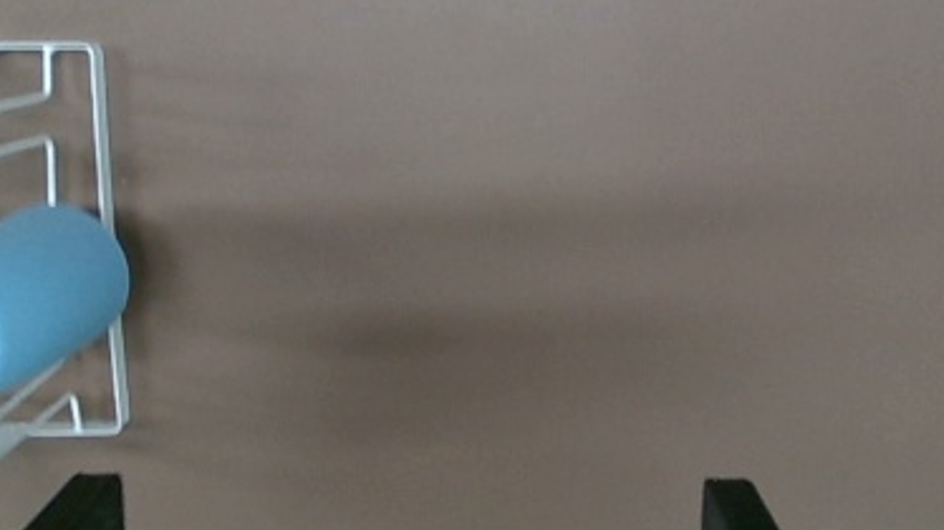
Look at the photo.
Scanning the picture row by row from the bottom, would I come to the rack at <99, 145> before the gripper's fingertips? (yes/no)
no
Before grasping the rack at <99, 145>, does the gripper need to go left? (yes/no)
yes
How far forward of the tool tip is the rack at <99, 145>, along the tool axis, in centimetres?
39.6 cm
